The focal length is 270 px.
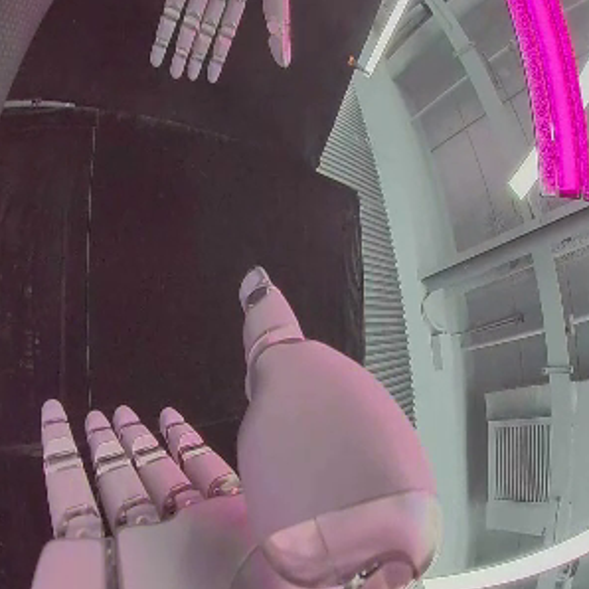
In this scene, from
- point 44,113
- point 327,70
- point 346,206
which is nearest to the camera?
point 44,113

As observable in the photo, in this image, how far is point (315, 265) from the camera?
1045mm

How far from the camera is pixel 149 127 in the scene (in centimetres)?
72.4

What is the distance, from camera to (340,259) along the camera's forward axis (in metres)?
1.13

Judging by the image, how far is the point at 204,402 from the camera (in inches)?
29.83

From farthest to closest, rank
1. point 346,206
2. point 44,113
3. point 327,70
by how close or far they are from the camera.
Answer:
point 346,206 → point 327,70 → point 44,113

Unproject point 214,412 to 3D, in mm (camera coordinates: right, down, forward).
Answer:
(-248, 295, 772)

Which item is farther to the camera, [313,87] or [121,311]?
[313,87]

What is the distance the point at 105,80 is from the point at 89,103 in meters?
0.08

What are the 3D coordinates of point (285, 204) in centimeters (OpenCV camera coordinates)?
(-2.9, -27.3, 99.6)

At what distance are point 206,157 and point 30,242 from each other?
0.59 meters

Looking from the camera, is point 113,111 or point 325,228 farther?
point 325,228

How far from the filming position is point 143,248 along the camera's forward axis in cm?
69.8

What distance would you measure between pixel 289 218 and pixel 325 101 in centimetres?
44.5

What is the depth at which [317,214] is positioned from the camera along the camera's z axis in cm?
108.2

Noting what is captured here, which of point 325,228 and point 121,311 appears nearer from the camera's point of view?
point 121,311

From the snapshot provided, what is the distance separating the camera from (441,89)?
2.23m

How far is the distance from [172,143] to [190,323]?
0.48 meters

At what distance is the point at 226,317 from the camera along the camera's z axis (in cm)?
82.5

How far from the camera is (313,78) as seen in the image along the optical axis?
3.150 ft

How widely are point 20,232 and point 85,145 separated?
0.941 ft

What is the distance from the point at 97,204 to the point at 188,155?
1.044ft

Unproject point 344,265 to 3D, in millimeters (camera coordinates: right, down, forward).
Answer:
(216, -99, 1138)
